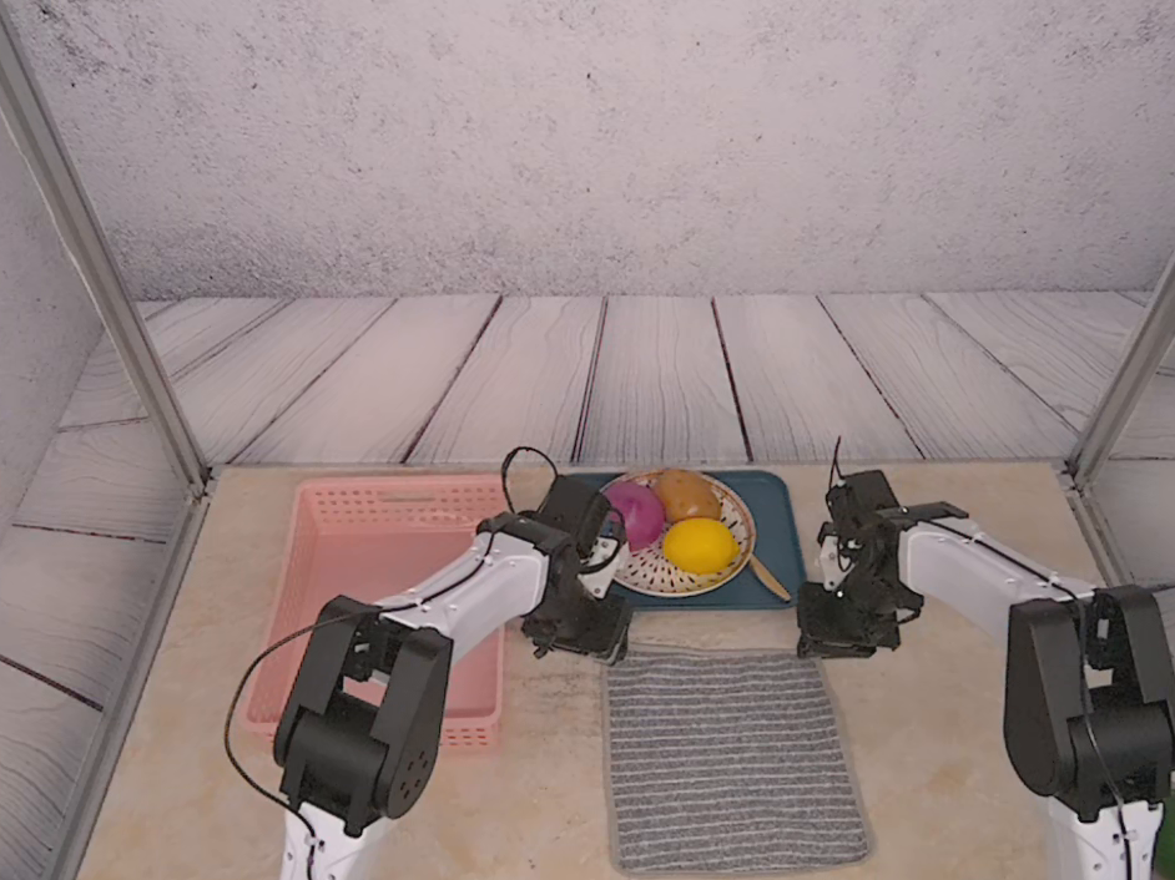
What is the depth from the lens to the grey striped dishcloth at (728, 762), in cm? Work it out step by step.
Edge pixels: (608, 762), (848, 762)
Actual size ~ 24.5 cm
Apparent size = 848 - 608 = 240 px
Focal length ~ 940 px
Distance = focal length * actual size / apparent size = 940 * 24.5 / 240 = 96.0 cm
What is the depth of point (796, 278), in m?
1.063
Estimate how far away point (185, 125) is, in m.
0.932
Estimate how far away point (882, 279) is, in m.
1.067
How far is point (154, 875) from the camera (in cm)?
89.4
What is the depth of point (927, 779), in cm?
95.3
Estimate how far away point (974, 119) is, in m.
0.927
